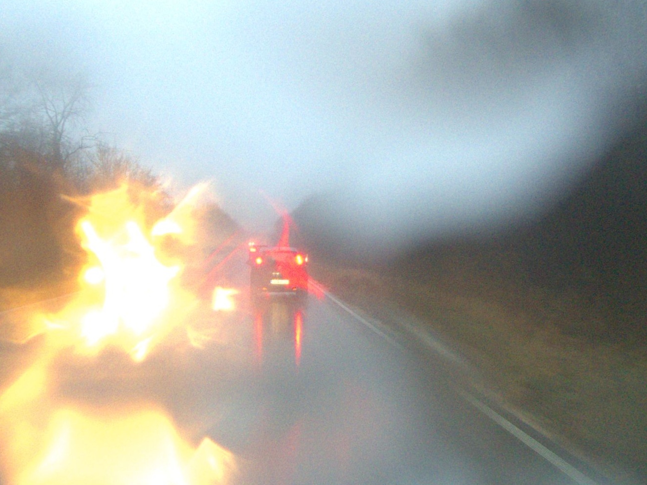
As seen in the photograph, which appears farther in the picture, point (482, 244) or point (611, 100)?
point (482, 244)

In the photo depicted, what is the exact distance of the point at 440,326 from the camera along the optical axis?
15.0 meters

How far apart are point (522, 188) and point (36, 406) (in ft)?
48.9

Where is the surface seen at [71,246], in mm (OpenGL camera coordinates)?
(-12951, -217, -40319)

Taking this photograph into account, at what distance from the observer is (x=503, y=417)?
297 inches

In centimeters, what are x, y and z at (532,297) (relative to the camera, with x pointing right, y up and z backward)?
(527, -134, -2045)

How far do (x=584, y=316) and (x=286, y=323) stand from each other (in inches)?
323

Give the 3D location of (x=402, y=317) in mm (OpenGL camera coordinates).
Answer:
(1622, -1479, -16505)

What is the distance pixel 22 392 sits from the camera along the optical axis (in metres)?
7.96

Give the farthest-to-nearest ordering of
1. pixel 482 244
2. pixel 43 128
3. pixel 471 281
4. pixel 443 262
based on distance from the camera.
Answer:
pixel 43 128
pixel 443 262
pixel 471 281
pixel 482 244

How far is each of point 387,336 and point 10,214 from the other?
73.6 ft

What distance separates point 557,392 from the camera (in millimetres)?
8418

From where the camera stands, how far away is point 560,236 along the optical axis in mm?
18290

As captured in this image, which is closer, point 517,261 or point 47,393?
point 47,393

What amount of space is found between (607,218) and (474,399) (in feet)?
32.2

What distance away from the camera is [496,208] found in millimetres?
24818

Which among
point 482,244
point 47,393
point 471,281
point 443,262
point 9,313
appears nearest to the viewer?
point 47,393

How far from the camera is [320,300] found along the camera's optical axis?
21.9 meters

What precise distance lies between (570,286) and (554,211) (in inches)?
68.7

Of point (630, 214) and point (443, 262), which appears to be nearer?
point (630, 214)

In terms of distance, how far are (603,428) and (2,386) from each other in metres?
5.97

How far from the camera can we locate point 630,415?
7.03 metres

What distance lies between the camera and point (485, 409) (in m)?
7.83
